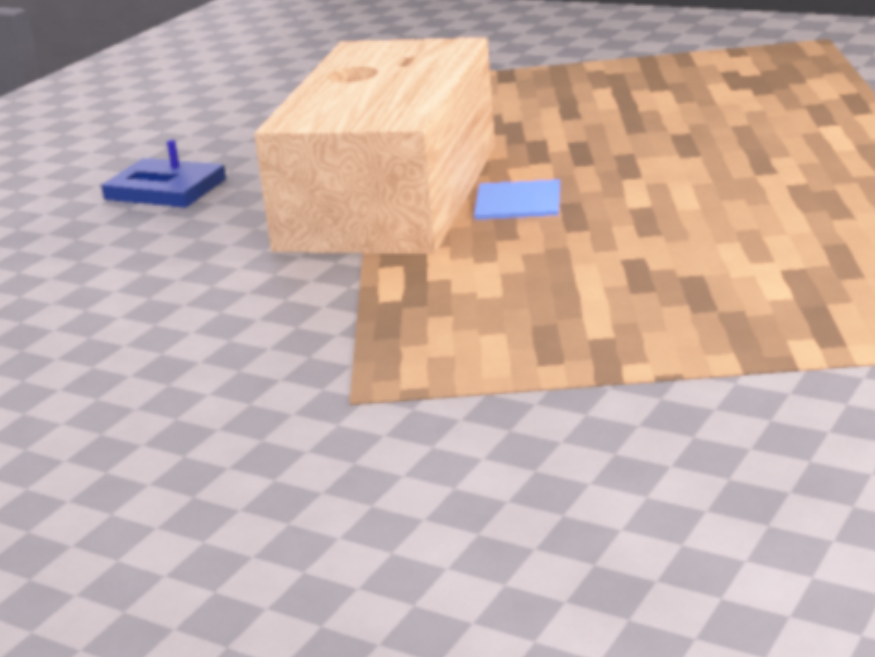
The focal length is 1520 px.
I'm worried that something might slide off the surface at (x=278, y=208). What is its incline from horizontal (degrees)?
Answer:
Approx. 90°
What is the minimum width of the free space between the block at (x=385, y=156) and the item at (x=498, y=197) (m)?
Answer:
Approx. 0.005 m
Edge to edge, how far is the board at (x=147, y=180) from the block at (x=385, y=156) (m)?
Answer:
Approx. 0.072 m
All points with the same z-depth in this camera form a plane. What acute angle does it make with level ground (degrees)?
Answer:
Approx. 63°
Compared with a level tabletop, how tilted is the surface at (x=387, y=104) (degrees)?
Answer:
Approx. 0°
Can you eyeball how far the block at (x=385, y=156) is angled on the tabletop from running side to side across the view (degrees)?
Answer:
Approx. 77°
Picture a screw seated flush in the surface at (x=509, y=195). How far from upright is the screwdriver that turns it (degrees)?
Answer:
Approx. 0°
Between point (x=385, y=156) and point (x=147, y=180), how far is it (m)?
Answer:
Approx. 0.231 m
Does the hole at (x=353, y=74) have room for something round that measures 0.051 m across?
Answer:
No
